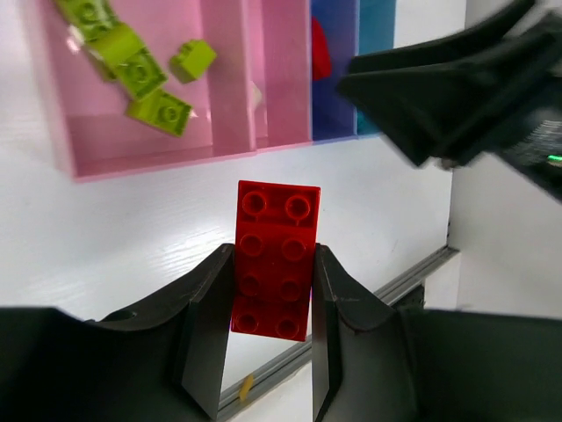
Along whichever side is longest, how long is the small yellow-green lego at [188, 65] (mm)? About 42 mm
Grasp planning: width of the small yellow-green lego at [188, 65] (mm)? About 27 mm
What depth does the camera see the red lego at [277, 214] at (mm)? About 135 mm
How far do you reckon the red lego at [277, 214] is from the small yellow-green lego at [188, 65] (mm)? About 221 mm
